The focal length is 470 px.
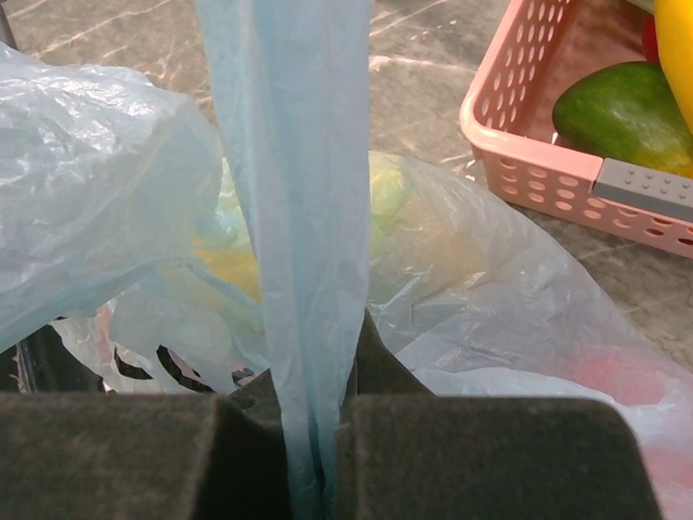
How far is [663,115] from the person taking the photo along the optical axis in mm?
207

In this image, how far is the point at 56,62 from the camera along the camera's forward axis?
467 mm

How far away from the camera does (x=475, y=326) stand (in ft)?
0.66

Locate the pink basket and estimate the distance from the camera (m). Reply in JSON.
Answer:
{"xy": [549, 179], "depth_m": 0.205}

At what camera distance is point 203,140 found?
0.412 feet

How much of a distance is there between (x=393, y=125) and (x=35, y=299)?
0.25m

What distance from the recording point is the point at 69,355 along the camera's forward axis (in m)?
0.34

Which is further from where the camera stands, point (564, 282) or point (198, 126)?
point (564, 282)

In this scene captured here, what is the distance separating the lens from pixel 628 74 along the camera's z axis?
0.729ft

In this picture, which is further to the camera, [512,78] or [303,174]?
[512,78]

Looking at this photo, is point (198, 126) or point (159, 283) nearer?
point (198, 126)

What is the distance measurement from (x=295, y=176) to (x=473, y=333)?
15.5 centimetres

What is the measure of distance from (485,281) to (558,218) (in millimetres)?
89

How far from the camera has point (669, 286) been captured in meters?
0.23

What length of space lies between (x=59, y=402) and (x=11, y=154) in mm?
91

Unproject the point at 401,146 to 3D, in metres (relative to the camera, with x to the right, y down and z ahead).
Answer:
(0.036, -0.075, 0.310)

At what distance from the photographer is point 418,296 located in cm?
20.2

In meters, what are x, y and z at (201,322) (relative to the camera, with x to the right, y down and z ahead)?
(-0.047, 0.020, 0.154)
